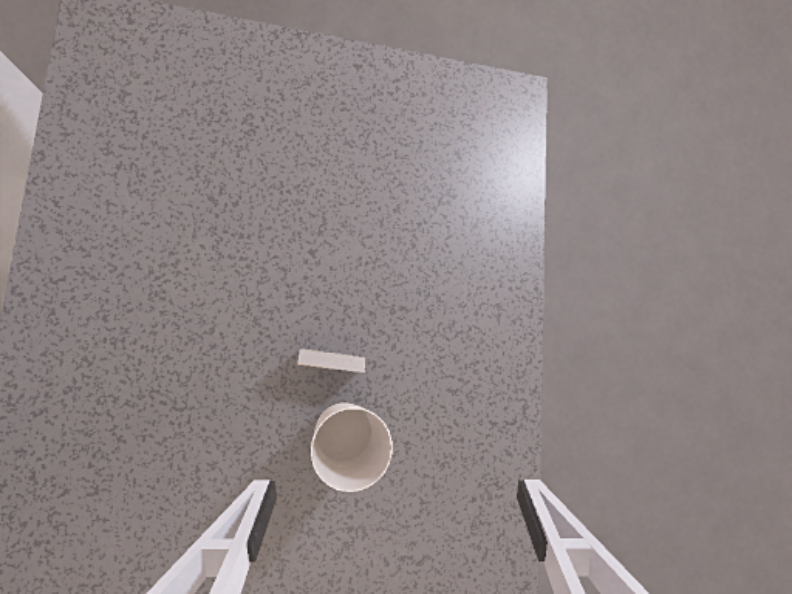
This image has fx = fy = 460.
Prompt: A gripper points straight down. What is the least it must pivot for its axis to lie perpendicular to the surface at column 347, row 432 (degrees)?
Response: 0°

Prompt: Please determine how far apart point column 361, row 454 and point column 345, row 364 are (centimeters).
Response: 10.4 cm

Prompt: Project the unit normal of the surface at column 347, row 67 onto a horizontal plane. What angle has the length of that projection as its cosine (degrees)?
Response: 90°

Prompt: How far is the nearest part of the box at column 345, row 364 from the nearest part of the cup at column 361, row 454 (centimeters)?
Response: 3.3 cm

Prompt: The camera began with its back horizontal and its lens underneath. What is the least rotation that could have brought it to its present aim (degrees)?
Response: 13°

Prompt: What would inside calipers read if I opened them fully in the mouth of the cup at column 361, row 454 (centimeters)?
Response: 7.0 cm

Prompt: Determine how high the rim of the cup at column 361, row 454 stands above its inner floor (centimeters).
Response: 9.1 cm

